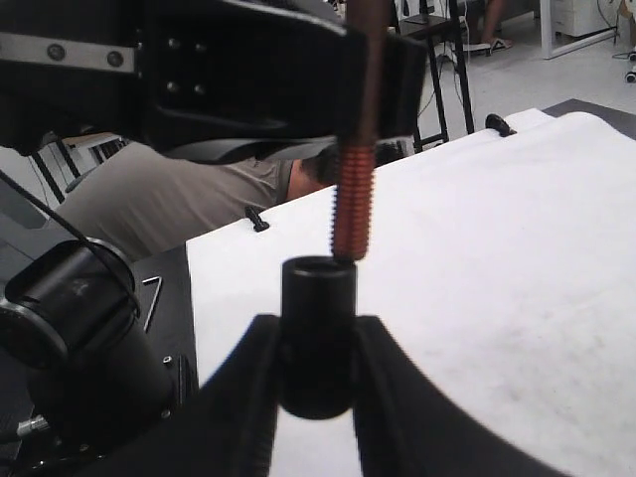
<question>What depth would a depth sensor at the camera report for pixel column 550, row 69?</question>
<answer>3.035 meters</answer>
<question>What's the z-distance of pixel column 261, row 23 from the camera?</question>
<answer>0.120 meters</answer>
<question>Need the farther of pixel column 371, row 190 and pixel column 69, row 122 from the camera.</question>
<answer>pixel column 69, row 122</answer>
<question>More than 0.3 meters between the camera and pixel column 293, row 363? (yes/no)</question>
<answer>no</answer>
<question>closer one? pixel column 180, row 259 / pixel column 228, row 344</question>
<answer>pixel column 228, row 344</answer>
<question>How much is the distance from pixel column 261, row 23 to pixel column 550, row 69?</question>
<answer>3.370 meters</answer>
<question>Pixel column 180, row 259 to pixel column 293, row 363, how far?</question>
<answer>0.612 meters</answer>
